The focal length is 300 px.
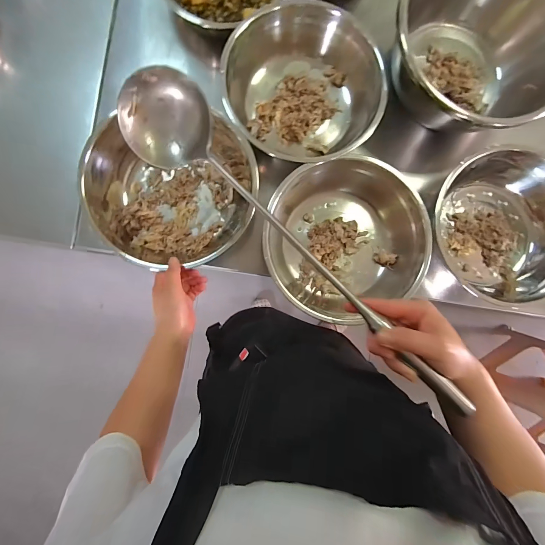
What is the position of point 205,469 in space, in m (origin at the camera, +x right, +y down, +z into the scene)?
(-0.048, 0.142, 0.216)

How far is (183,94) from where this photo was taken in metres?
0.313

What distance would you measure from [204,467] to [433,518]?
16.3 centimetres

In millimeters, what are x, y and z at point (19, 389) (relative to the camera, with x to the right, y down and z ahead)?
(-1409, 650, 1673)

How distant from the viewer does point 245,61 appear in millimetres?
498

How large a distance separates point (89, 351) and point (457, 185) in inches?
84.97

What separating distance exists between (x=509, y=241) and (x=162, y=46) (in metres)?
0.744

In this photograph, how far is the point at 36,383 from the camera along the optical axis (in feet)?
5.675

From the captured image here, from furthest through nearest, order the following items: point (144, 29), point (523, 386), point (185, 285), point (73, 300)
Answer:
point (73, 300)
point (523, 386)
point (144, 29)
point (185, 285)

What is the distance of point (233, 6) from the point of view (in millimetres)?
520

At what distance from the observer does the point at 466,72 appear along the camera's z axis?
1.822 ft

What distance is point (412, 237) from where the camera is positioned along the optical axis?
0.516 metres

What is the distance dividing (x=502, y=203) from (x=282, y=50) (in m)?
0.500

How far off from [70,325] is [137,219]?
1.893 m

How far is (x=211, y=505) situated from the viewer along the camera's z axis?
0.201 meters

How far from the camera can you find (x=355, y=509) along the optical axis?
0.200 m

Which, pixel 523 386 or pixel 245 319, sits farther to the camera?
pixel 523 386

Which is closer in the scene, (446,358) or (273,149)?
(446,358)

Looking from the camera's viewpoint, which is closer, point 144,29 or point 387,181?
point 387,181

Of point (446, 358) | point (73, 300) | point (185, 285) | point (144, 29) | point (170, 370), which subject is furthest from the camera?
point (73, 300)

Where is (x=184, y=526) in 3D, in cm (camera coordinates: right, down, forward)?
(-5.5, 15.9, 18.9)

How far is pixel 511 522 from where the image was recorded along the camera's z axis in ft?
0.734

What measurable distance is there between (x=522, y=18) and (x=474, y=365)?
0.573 metres
